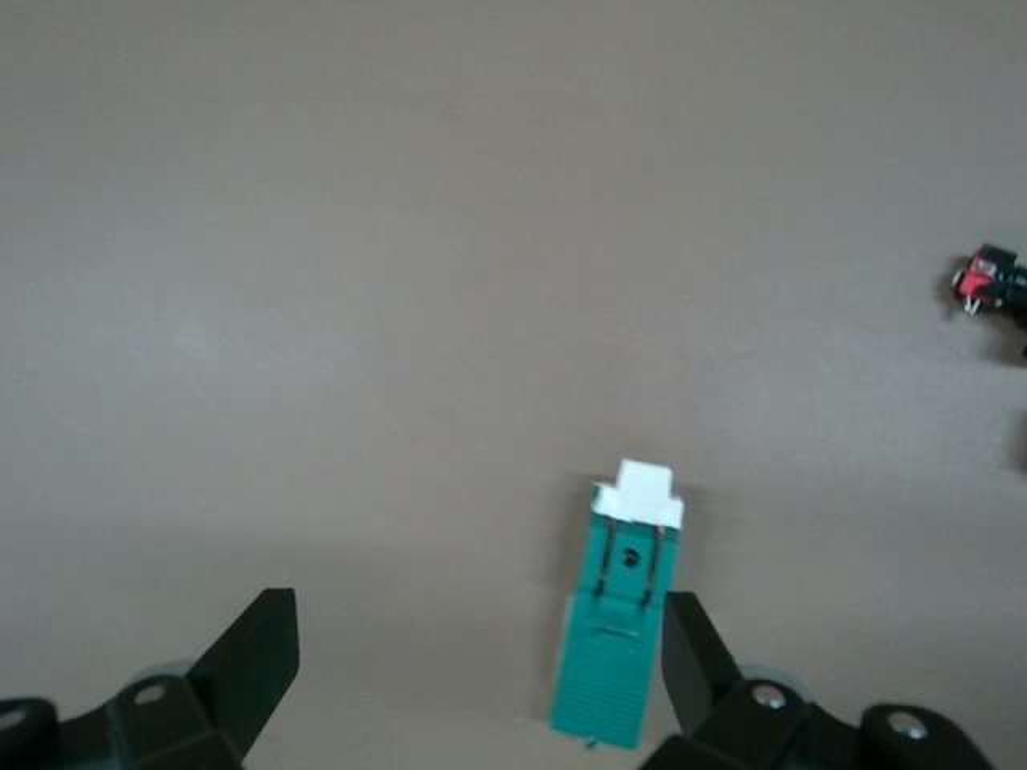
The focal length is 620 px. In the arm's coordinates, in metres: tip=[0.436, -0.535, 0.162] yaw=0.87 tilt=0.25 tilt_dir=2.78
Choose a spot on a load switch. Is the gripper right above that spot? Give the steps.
Load switch: at (618, 644)
Where the gripper would land: (529, 555)
Error right in the picture: about 0.044 m
Error up in the picture: about -0.038 m
Picture right, in the arm's axes = (cos(yaw), sin(yaw)) = (cos(0.87), sin(0.87)) = (0.645, 0.764)
Picture up, in the arm's axes = (-sin(yaw), cos(yaw)) = (-0.764, 0.645)
Move = error right * picture right + error up * picture up = 0.044 * (0.645, 0.764) + (-0.038) * (-0.764, 0.645) = (0.057, 0.009) m
Goal = tip + move = (0.436, -0.535) + (0.057, 0.009) = (0.493, -0.526) m
Distance to move = sqrt(0.057^2 + 0.009^2) = 0.058 m
Lined up (within 0.02 m)? 0.058 >= 0.02, so no
